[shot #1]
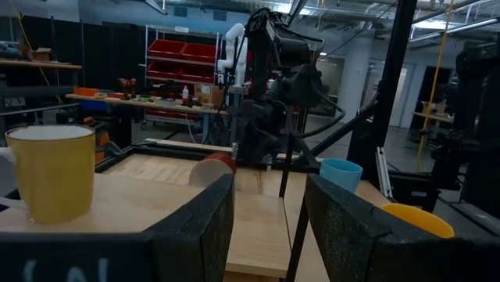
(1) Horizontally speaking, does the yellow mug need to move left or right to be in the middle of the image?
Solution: right
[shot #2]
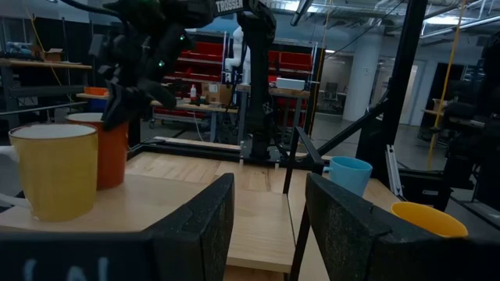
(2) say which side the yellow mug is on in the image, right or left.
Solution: left
